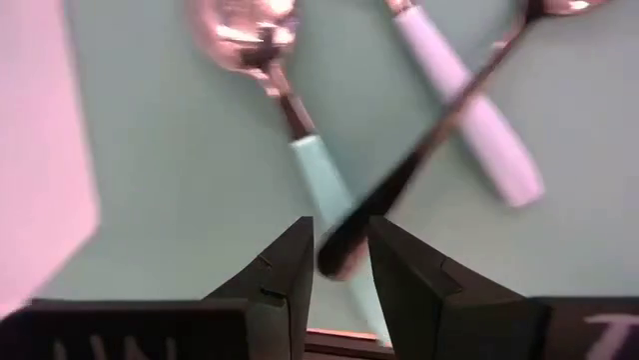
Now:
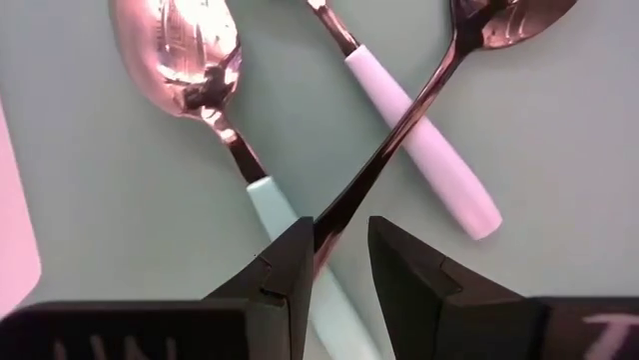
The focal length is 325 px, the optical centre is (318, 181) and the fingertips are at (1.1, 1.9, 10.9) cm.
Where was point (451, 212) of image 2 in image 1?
[491, 179]
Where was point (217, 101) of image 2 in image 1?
[270, 59]
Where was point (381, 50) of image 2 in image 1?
[440, 11]
